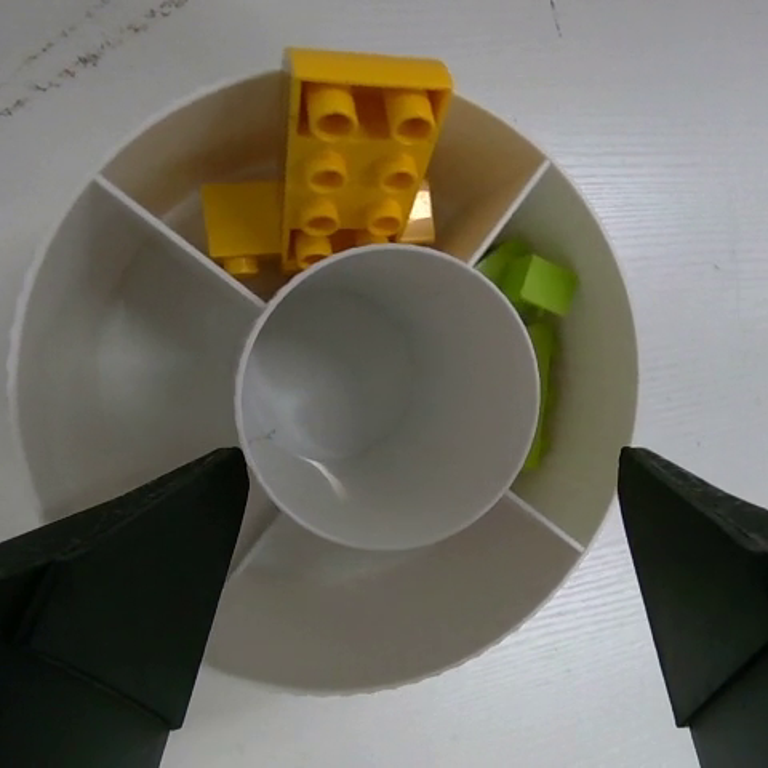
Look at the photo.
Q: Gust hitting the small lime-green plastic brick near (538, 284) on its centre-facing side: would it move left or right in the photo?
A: right
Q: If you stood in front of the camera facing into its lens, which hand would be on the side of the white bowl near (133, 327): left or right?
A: right
